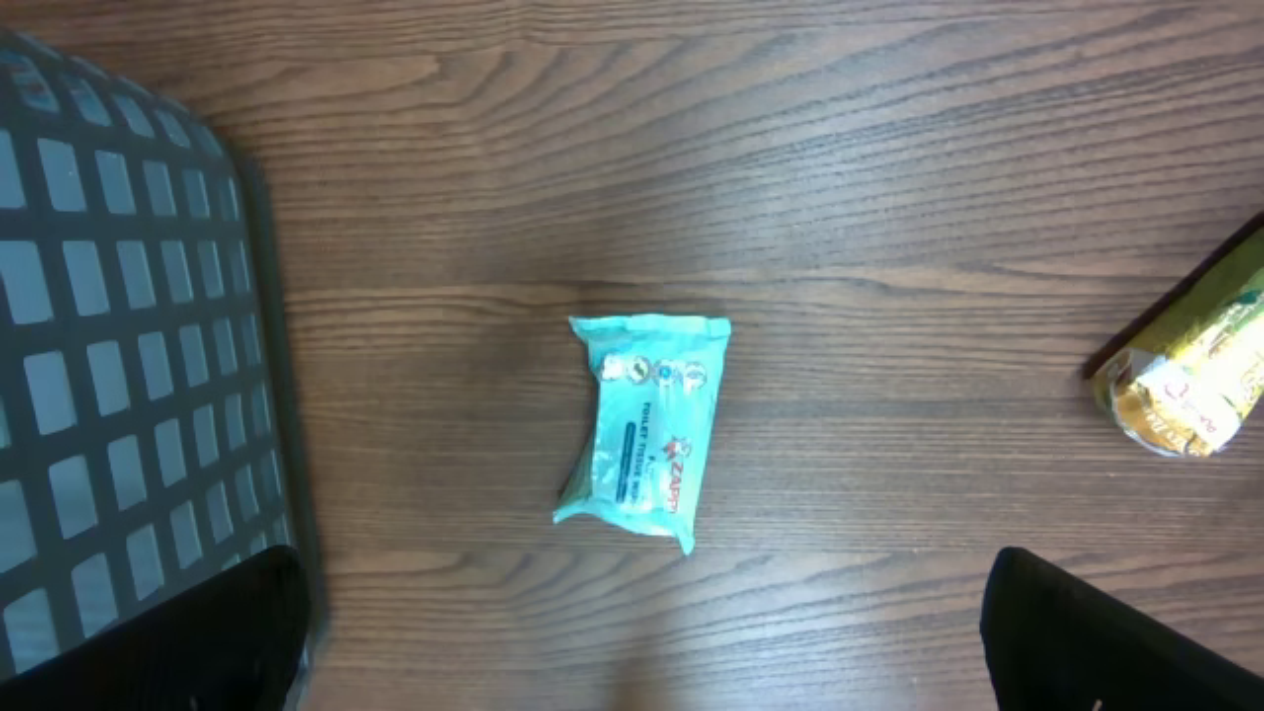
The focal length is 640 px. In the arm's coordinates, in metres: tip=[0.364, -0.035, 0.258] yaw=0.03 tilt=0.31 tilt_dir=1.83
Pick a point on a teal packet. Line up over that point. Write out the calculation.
Teal packet: at (656, 354)
Spot straight below the gripper: (668, 346)
Error right in the image ≈ -0.006 m
Error up in the image ≈ -0.004 m
Image right, in the arm's axes = (cos(yaw), sin(yaw)) = (cos(0.03), sin(0.03)) = (1.000, 0.030)
Image up, in the arm's axes = (-sin(yaw), cos(yaw)) = (-0.030, 1.000)
Move = error right × image right + error up × image up = -0.006 × (1.000, 0.030) + (-0.004) × (-0.030, 1.000) = (-0.006, -0.004) m
Goal = tip + move = (0.364, -0.035) + (-0.006, -0.004) = (0.358, -0.039) m
Length of the move = √((-0.006)² + (-0.004)²) = 0.007 m
Lined up to begin with (within 0.02 m)? 0.007 < 0.02, so yes
